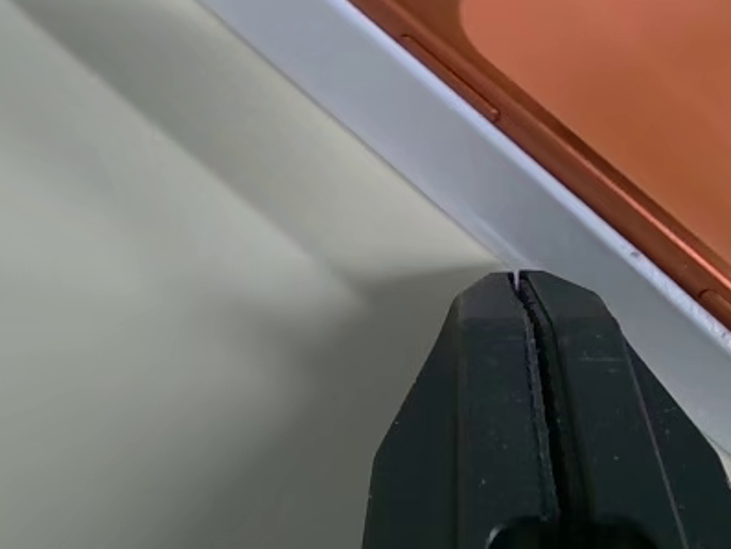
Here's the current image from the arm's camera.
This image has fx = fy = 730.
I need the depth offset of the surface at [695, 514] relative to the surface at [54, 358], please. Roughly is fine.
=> Looks like -0.03 m.
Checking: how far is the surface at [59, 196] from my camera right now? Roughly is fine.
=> The camera is 0.09 m from the surface at [59, 196].
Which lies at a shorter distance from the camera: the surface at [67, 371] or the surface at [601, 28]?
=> Should be the surface at [67, 371].
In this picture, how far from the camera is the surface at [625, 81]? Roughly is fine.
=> It's 0.10 m away.
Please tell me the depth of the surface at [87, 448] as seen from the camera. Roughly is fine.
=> Around 0.08 m.
